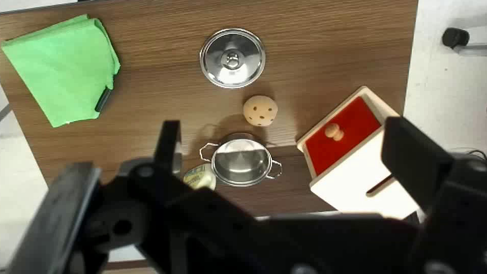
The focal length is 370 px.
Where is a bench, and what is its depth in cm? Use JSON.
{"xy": [328, 9], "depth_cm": 51.9}
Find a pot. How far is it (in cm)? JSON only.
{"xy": [242, 161], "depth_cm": 66.2}
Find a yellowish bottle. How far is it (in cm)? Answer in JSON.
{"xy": [202, 177], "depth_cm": 65.6}
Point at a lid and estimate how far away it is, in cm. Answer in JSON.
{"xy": [233, 58], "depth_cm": 55.4}
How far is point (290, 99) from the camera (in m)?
0.59
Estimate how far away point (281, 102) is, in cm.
59.3
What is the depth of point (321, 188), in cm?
56.0
